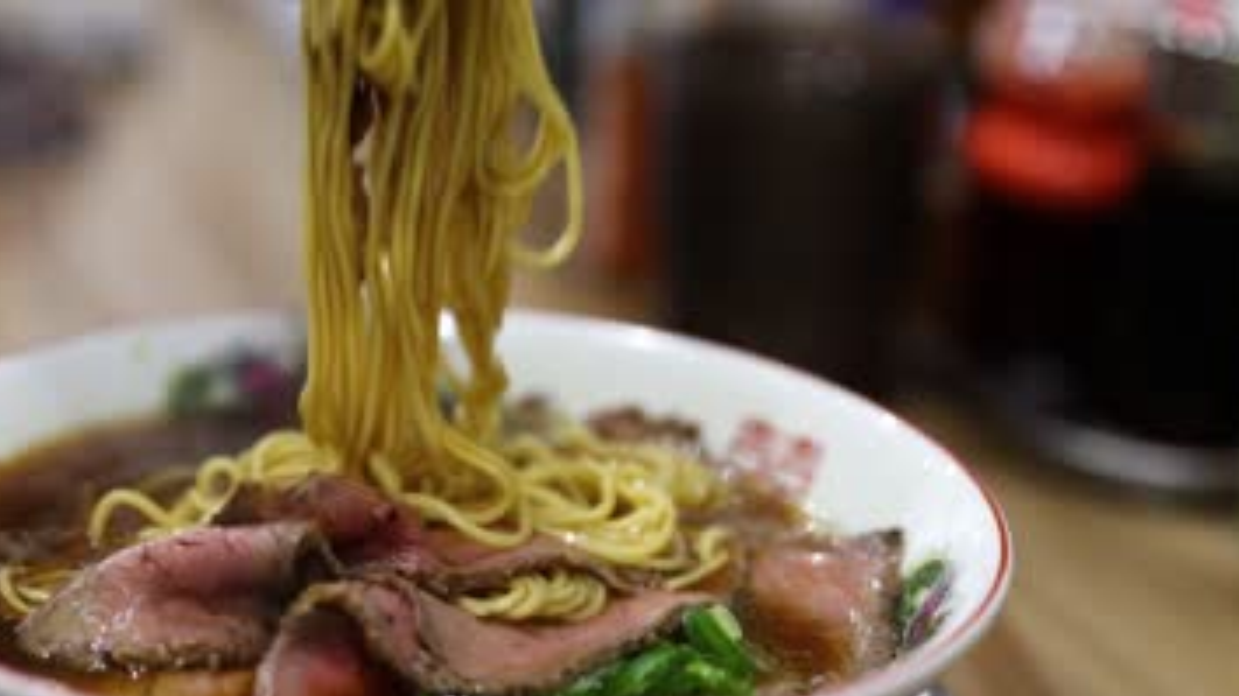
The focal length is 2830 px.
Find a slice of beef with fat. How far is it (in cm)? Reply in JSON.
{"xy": [180, 599], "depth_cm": 52.8}
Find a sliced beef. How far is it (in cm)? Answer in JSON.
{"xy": [488, 641], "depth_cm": 52.8}
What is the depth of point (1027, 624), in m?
0.694
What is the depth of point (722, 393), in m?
0.628
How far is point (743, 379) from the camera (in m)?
0.625
